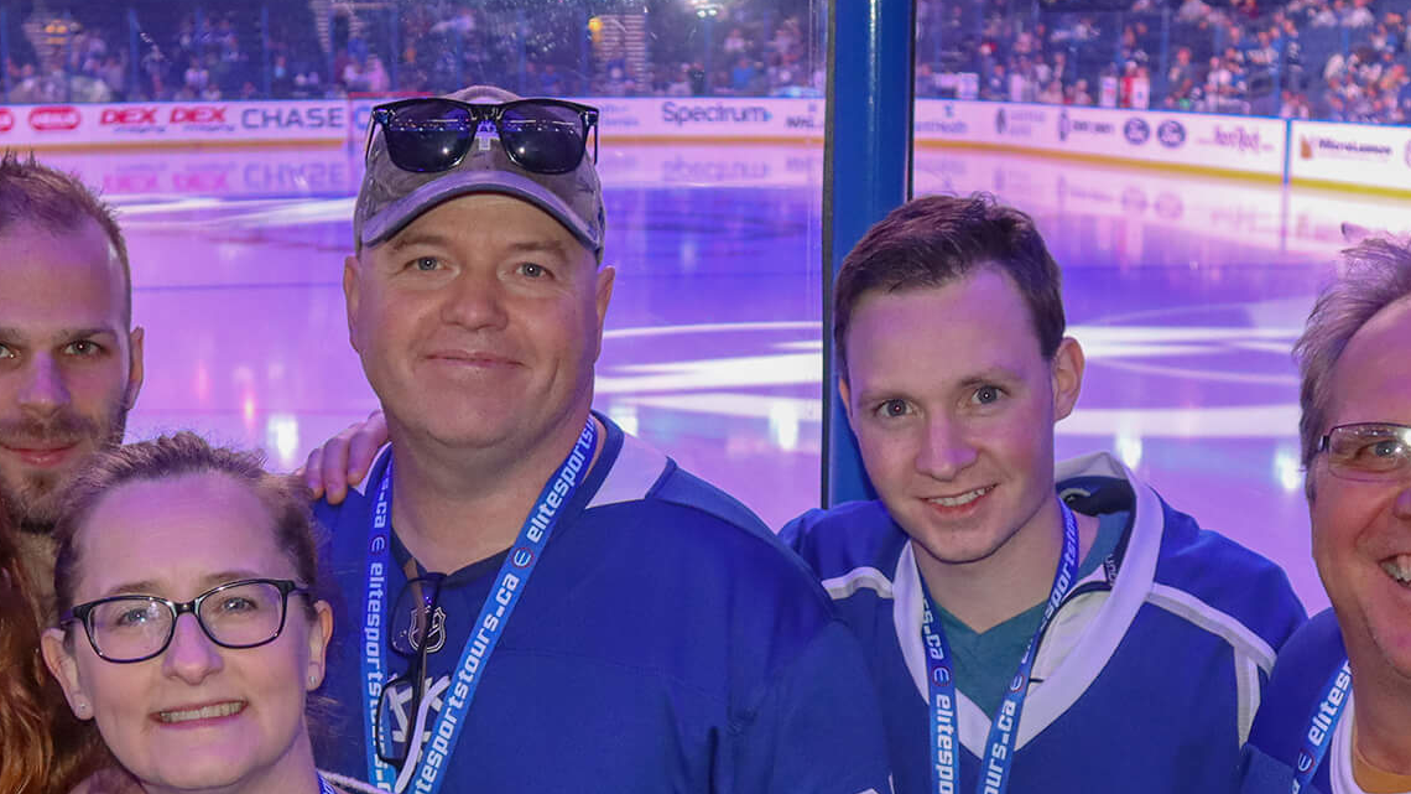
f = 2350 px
**I'd like the distance from the camera to the grey baseball cap at (475, 176). (Unit: meters) Reply in plain English.**
Its depth is about 1.54 m.

**I'd like the distance from the camera to the sunglasses on cap hat at (467, 124). (Unit: meters) Reply in plain English.**
Its depth is about 1.55 m.

**I'd like the distance from the camera to point (552, 336). (Unit: meters) Reply in plain English.**
Its depth is about 1.54 m.

**I'd like the distance from the camera to point (1358, 788). (Unit: meters) Reply in plain English.**
Its depth is about 1.33 m.

**I'd like the distance from the camera to point (8, 207). (Unit: meters) Reply in plain English.**
Its depth is about 1.97 m.

**I'd like the distance from the camera to point (437, 369). (Unit: meters) Reply in plain English.**
Its depth is about 1.51 m.

**Kindly provide the distance between the grey baseball cap at (475, 176) and the sunglasses on cap hat at (467, 124). (Unit: meters) Reply in plain English.**
Roughly 0.04 m in a straight line.

